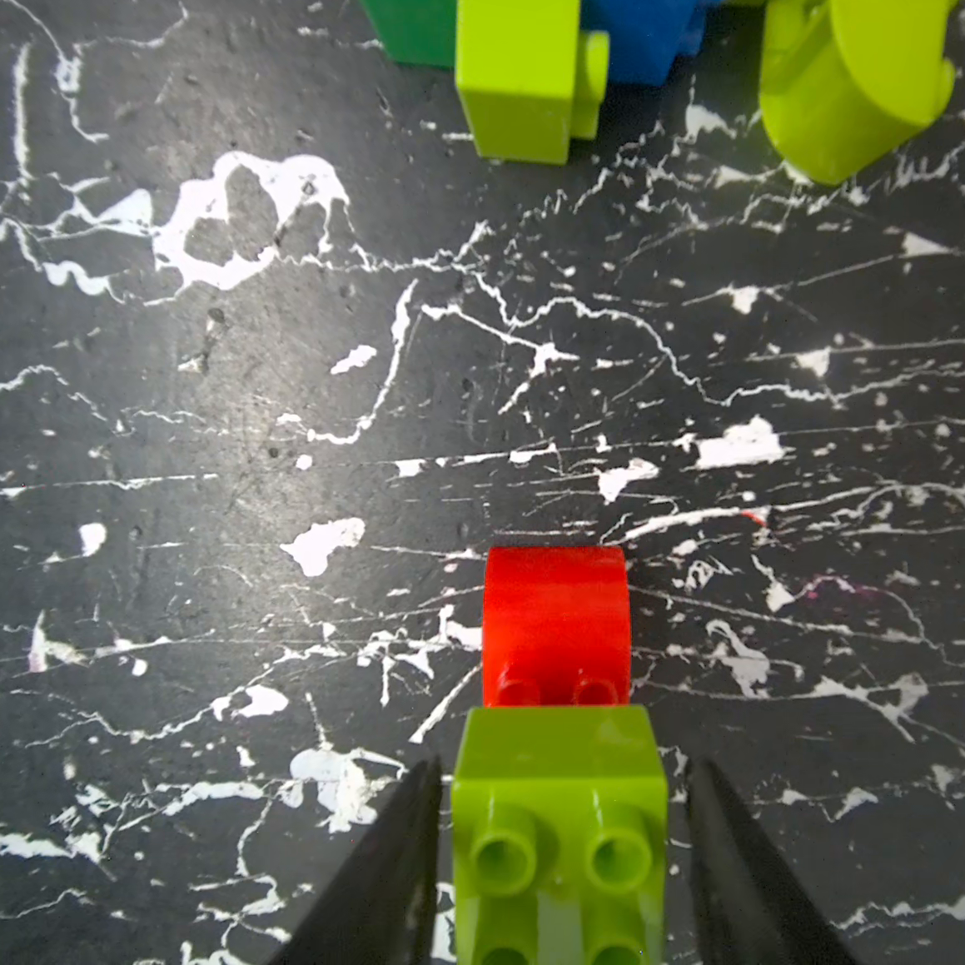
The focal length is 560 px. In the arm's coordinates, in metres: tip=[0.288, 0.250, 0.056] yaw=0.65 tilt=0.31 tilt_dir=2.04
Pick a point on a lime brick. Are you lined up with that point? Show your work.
Lime brick: at (559, 798)
Spot straight below the gripper: (570, 793)
Gap right in the image ≈ -0.002 m
Gap up in the image ≈ 0.010 m
Image right, in the arm's axes = (cos(yaw), sin(yaw)) = (cos(0.65), sin(0.65)) = (0.796, 0.605)
Image up, in the arm's axes = (-sin(yaw), cos(yaw)) = (-0.605, 0.796)
Move = gap right * image right + gap up * image up = -0.002 * (0.796, 0.605) + 0.010 * (-0.605, 0.796) = (-0.008, 0.007) m
Goal = tip + move = (0.288, 0.250) + (-0.008, 0.007) = (0.280, 0.257) m
Length of the move = sqrt((-0.008)^2 + 0.007^2) = 0.011 m
Lined up (within 0.02 m)? 0.011 < 0.02, so yes
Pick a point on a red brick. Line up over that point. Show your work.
Red brick: at (555, 625)
Spot straight below the gripper: (570, 793)
Gap right in the image ≈ -0.002 m
Gap up in the image ≈ 0.019 m
Image right, in the arm's axes = (cos(yaw), sin(yaw)) = (cos(0.65), sin(0.65)) = (0.796, 0.605)
Image up, in the arm's axes = (-sin(yaw), cos(yaw)) = (-0.605, 0.796)
Move = gap right * image right + gap up * image up = -0.002 * (0.796, 0.605) + 0.019 * (-0.605, 0.796) = (-0.013, 0.014) m
Goal = tip + move = (0.288, 0.250) + (-0.013, 0.014) = (0.275, 0.264) m
Length of the move = sqrt((-0.013)^2 + 0.014^2) = 0.019 m
Already lined up (within 0.02 m)? 0.019 < 0.02, so yes
